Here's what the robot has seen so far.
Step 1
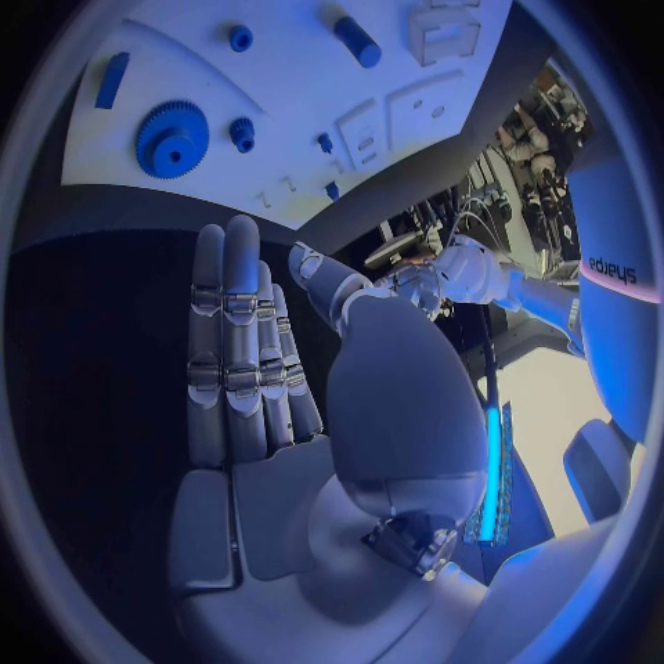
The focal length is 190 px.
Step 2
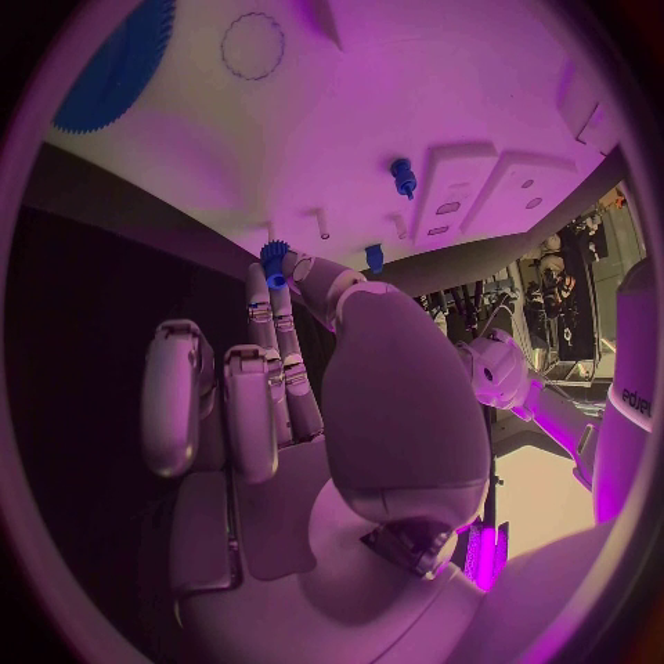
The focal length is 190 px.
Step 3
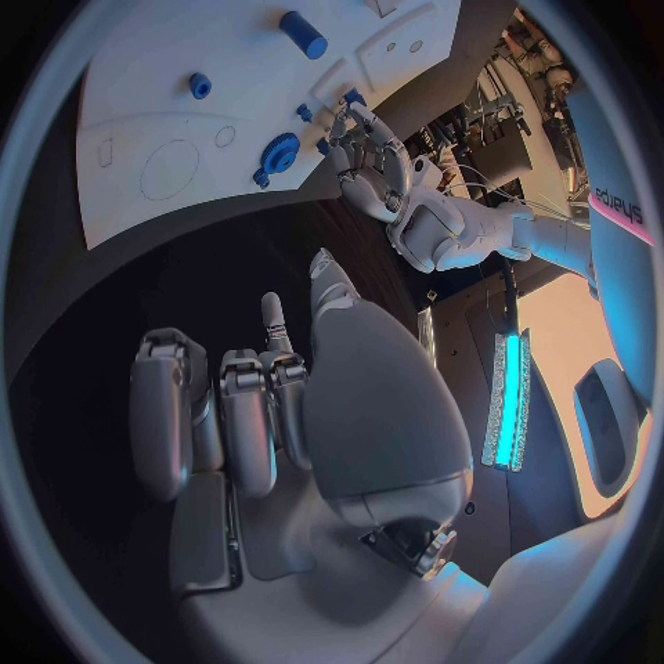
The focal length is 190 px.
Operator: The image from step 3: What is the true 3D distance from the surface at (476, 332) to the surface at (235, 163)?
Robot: 2226 mm
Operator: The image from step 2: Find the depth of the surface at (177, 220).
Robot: 100 mm
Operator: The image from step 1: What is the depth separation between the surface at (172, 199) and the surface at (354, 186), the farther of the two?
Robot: 177 mm
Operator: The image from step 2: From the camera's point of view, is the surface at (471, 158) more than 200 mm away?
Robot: no
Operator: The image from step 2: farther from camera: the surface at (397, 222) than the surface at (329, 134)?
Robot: yes
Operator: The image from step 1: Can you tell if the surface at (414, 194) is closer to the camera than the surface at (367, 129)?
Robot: no
